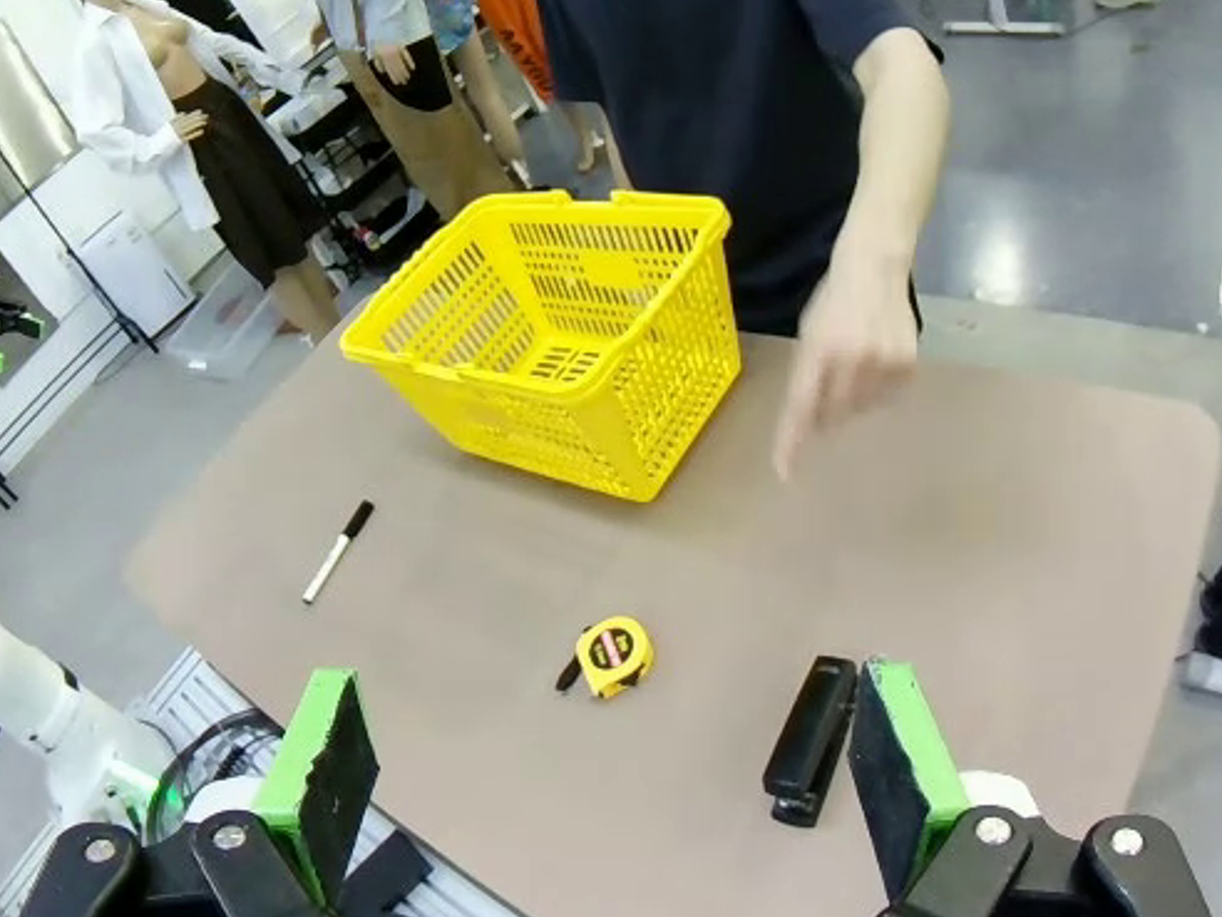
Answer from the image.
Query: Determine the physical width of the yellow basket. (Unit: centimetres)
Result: 37.1 centimeters
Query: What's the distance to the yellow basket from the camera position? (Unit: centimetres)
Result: 106.0 centimeters
